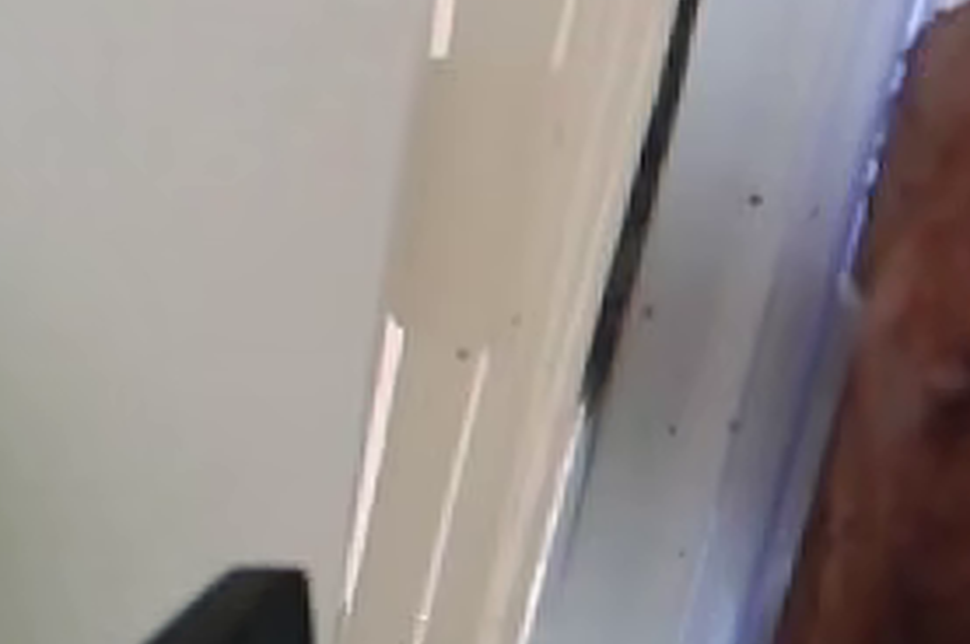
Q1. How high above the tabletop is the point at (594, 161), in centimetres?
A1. ~0cm

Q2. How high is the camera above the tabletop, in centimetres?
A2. ~19cm

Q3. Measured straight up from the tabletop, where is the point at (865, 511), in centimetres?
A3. ~9cm

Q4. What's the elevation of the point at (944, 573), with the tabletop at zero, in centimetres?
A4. ~9cm

